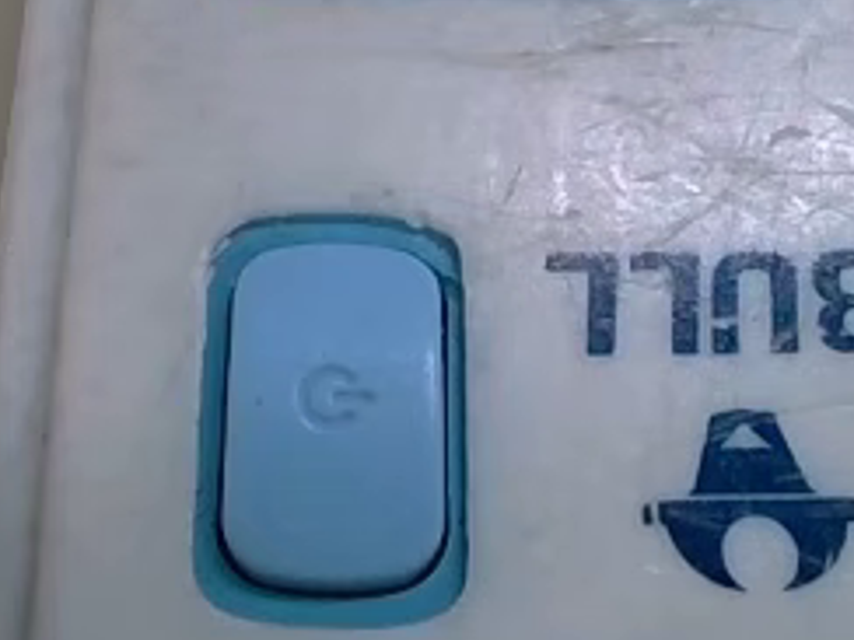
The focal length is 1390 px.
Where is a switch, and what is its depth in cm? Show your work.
Location: (337, 452)
Edges: (334, 243), (334, 596)
Span in pixels = 596 - 243 = 353 px
True span ~ 1.8 cm
Distance from the camera = focal length * true span / span in pixels = 1390 * 1.8 / 353 = 7.1 cm
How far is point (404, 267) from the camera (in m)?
0.07
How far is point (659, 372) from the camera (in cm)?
7.1
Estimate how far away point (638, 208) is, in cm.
7.4
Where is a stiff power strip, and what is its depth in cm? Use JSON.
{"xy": [526, 424], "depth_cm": 7.0}
